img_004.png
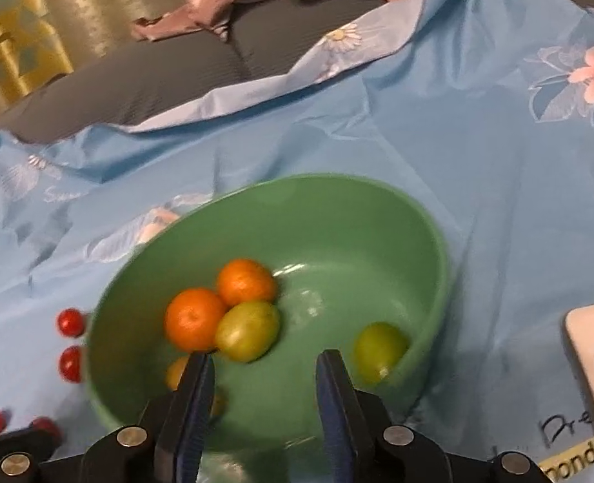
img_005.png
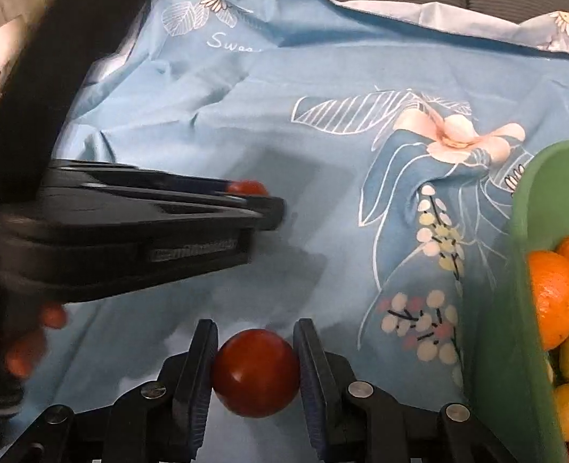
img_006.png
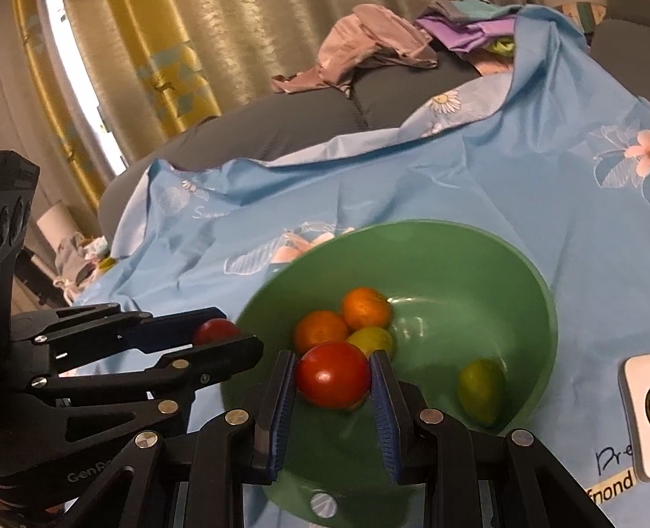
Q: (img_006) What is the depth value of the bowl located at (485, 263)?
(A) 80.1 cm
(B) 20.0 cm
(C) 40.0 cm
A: B
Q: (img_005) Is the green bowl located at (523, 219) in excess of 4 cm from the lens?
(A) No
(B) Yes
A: B
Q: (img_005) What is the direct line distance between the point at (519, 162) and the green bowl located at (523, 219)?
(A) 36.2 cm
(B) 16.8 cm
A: B
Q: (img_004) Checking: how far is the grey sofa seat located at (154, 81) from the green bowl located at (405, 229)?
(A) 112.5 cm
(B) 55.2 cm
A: B
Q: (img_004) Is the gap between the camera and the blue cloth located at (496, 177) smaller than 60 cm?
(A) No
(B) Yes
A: B
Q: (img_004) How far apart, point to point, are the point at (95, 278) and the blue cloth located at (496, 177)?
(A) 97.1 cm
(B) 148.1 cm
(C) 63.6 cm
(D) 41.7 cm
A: D
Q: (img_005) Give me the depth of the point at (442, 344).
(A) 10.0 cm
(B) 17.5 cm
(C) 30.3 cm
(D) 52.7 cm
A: A
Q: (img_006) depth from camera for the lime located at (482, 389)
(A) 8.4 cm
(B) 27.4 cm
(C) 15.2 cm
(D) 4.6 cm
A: C
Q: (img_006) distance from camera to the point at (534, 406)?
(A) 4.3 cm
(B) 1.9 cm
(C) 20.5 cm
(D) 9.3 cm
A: D
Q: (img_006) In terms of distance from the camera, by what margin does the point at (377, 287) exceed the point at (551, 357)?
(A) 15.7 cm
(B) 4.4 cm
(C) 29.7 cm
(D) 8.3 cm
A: A
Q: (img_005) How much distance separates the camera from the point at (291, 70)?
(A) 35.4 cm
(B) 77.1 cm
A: A
